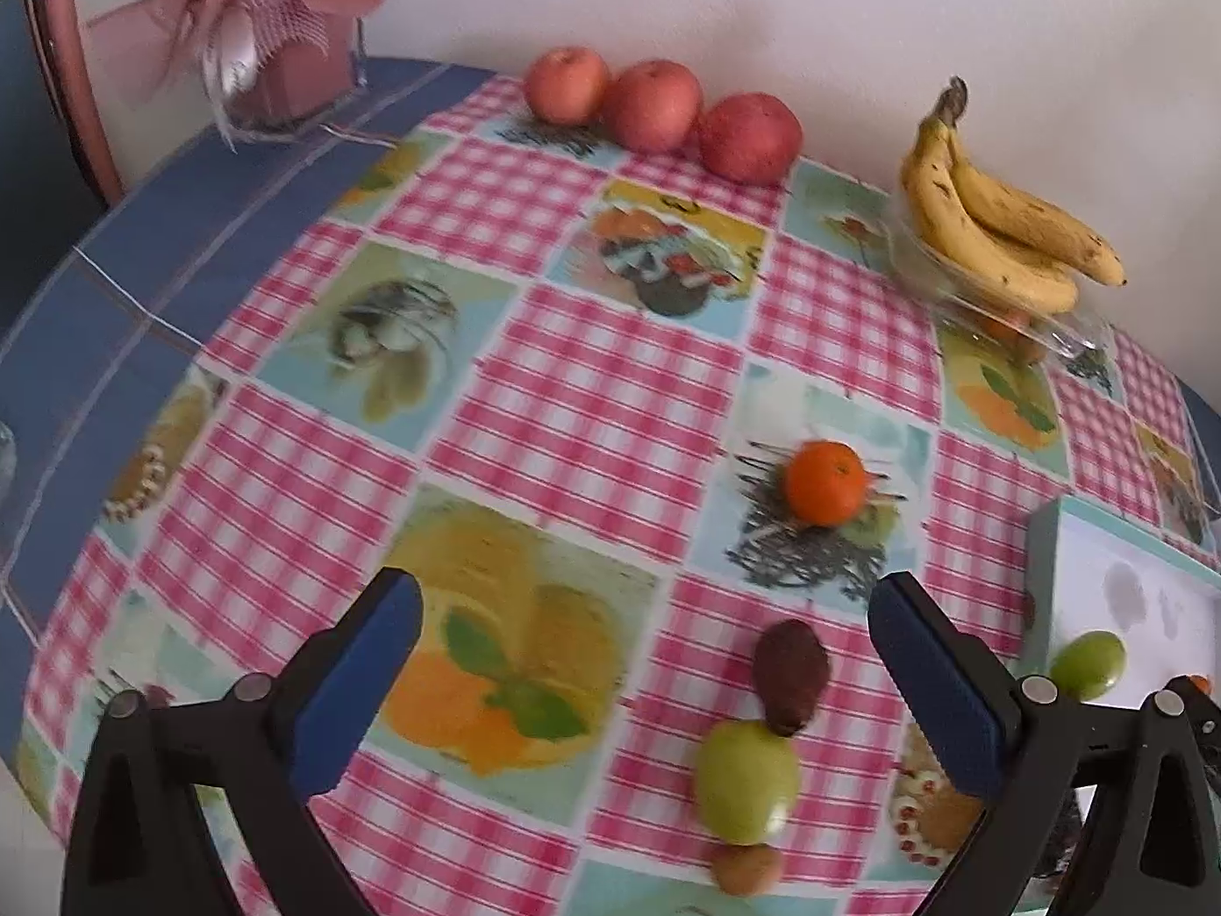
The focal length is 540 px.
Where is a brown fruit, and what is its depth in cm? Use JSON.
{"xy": [789, 657], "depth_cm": 17.8}
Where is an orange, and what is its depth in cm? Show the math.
Location: (824, 479)
Edges: (797, 518), (853, 451)
Apparent size = √((853 - 797)² + (518 - 451)²) = 87 px
Real size ≈ 3.9 cm
Distance = focal length · real size / apparent size = 540 · 3.9 / 87 = 24.2 cm
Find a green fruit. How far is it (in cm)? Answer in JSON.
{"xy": [746, 769], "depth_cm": 15.2}
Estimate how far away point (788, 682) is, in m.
0.168
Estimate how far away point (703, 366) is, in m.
0.278
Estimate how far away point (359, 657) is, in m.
0.076
